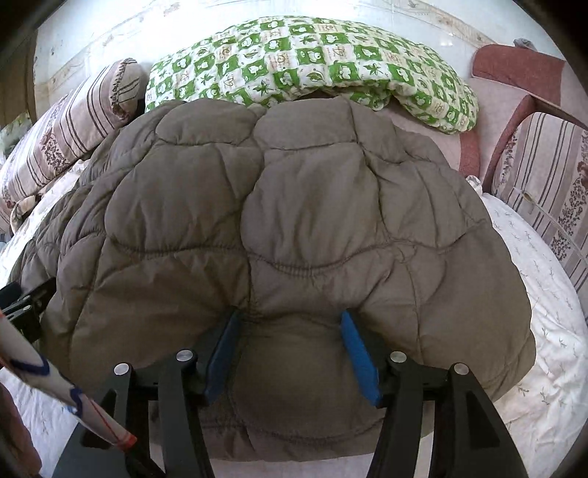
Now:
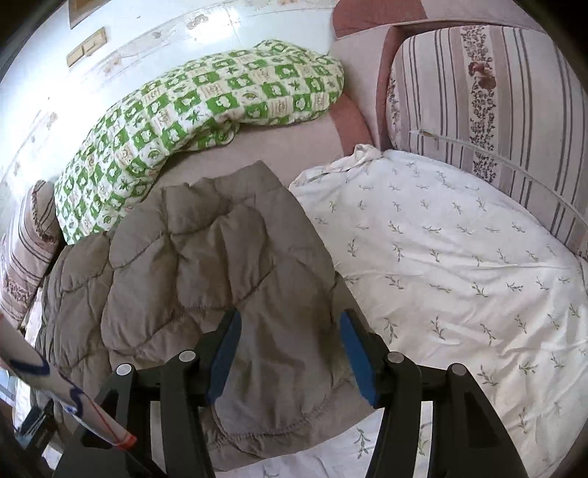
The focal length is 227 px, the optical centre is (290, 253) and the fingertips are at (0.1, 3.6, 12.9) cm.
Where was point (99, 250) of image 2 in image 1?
[240, 119]
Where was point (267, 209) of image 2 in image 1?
[452, 180]
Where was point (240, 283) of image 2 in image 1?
[447, 231]
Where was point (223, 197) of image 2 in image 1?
[404, 147]
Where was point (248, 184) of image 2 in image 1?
[429, 150]
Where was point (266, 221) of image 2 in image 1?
[455, 190]
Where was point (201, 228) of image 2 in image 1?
[391, 162]
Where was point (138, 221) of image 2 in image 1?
[315, 115]
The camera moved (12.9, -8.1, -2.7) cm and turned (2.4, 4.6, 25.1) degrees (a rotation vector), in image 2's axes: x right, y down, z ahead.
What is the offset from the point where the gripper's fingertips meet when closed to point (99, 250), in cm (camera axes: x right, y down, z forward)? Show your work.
Same point in image 1: (240, 119)
Lens distortion: too large to triangulate
Depth by eye ≈ 20.6 cm
Right of the camera ≈ -23.7 cm
Down from the camera ≈ -0.5 cm
Offset = (right, down, depth) - fingertips = (-23.7, -0.5, 20.6) - (0.1, 3.6, 12.9) = (-23.8, -4.1, 7.7) cm
Between the fingers? no
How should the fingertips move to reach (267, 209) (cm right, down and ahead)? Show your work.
Same point in image 1: (452, 180)
Lens distortion: too large to triangulate
Depth by eye ≈ 22.5 cm
Right of the camera ≈ -2.4 cm
Down from the camera ≈ -4.5 cm
Offset = (right, down, depth) - fingertips = (-2.4, -4.5, 22.5) - (0.1, 3.6, 12.9) = (-2.5, -8.1, 9.6) cm
Between the fingers? no
